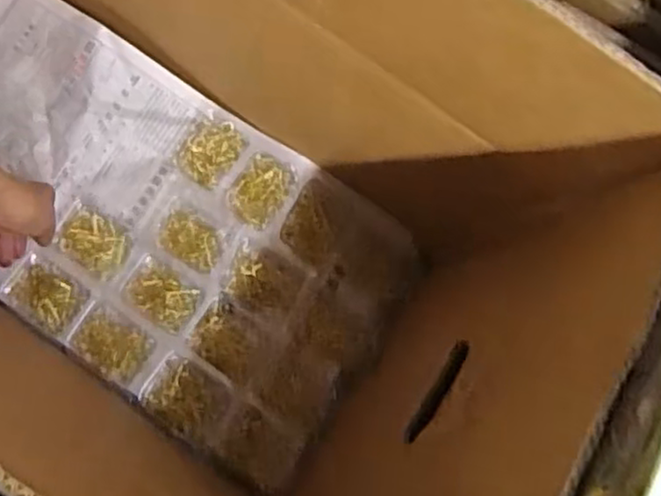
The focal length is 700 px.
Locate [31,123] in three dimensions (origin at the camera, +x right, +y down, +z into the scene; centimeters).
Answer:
(-32.1, -13.3, 69.1)

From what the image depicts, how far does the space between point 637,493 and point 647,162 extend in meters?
0.209

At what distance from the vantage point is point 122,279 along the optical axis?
2.286 feet

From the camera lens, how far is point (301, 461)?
736mm

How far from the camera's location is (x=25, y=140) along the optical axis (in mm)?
691

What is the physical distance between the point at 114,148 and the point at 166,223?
9.9cm

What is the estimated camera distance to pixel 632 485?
0.327 meters

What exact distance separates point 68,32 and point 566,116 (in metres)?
0.520

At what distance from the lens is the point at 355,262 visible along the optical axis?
2.501 feet

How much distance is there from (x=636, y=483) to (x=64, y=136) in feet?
1.941

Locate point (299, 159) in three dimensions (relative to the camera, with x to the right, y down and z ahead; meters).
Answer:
(-0.038, -0.099, 0.752)

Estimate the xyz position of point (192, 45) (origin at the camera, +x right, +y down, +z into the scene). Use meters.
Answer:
(-0.136, -0.198, 0.645)

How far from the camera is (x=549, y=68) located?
0.419 metres

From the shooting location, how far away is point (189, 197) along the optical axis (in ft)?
2.419

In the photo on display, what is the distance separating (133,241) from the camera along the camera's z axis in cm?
71.9

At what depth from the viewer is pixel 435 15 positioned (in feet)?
1.425
